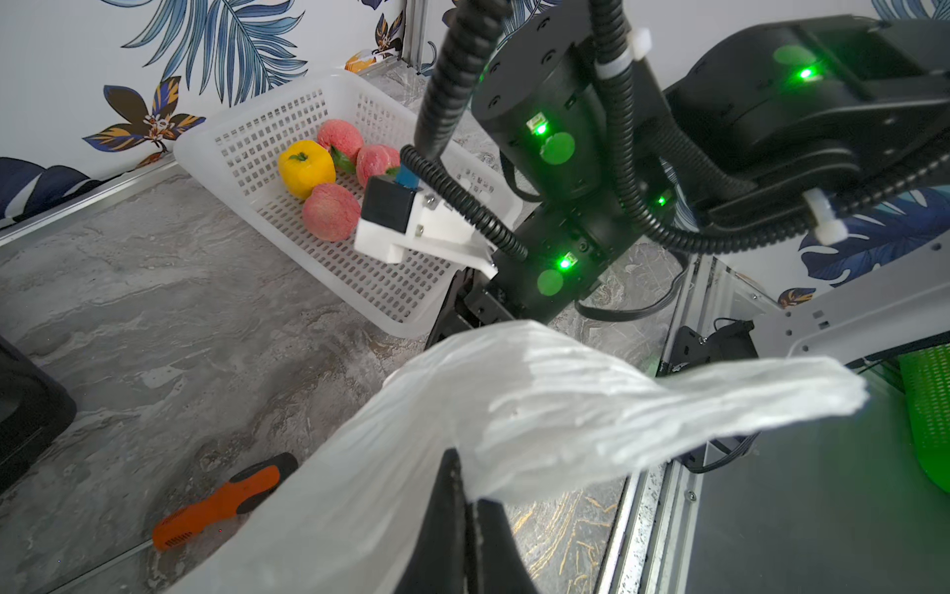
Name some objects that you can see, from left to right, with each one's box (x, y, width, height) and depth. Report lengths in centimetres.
orange black screwdriver: [48, 452, 250, 142]; 29.7 cm
white plastic basket: [174, 70, 346, 268]; 40.9 cm
black plastic object: [229, 452, 70, 62]; 31.1 cm
yellow bell pepper: [278, 140, 58, 60]; 43.5 cm
pink peach: [302, 183, 59, 59]; 42.0 cm
pink peach: [317, 119, 47, 54]; 47.9 cm
pink peach: [356, 145, 44, 42]; 46.8 cm
black plastic object: [361, 175, 55, 58]; 18.9 cm
black plastic object: [472, 0, 134, 201]; 12.9 cm

